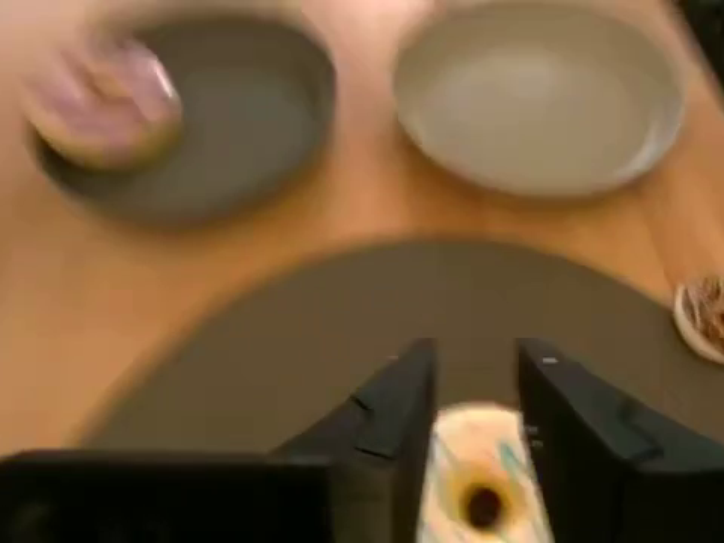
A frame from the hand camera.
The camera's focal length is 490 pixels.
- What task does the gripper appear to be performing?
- The gripper appears to be grasping or moving a pale item with coloured streaks.
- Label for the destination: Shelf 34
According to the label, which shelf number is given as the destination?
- Shelf 34.
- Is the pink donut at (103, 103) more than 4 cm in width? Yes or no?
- Yes
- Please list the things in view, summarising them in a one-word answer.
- Tableware.
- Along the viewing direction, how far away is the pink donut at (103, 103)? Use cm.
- 29.5 cm
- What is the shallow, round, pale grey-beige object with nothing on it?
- It is an empty plate or shallow dish.
